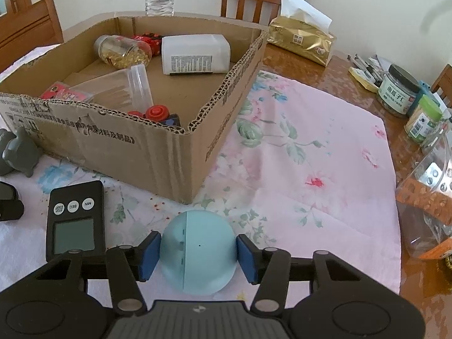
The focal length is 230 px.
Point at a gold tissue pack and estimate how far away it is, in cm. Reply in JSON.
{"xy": [304, 40], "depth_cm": 34.0}
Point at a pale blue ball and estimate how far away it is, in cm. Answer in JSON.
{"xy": [204, 251], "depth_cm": 12.3}
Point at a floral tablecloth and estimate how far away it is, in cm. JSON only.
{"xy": [316, 145], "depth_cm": 22.5}
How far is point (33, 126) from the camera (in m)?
0.171
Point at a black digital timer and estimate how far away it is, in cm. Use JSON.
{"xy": [74, 220], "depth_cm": 16.1}
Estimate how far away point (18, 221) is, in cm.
16.3
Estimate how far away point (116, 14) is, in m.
0.532
